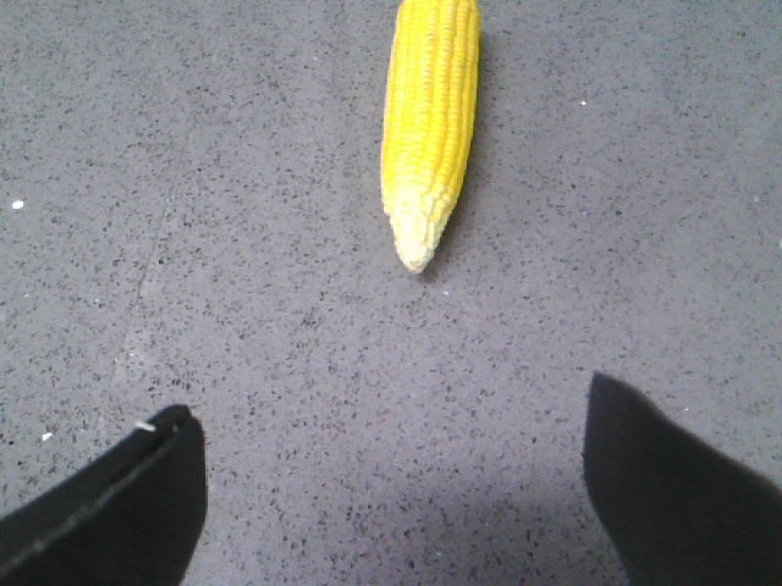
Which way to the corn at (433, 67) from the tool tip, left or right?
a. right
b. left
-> a. right
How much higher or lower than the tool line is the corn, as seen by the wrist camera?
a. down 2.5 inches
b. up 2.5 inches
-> b. up 2.5 inches
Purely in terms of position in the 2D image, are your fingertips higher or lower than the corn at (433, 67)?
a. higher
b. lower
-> b. lower
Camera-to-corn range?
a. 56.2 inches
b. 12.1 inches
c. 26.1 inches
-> b. 12.1 inches
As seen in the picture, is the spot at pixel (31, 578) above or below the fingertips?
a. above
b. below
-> b. below
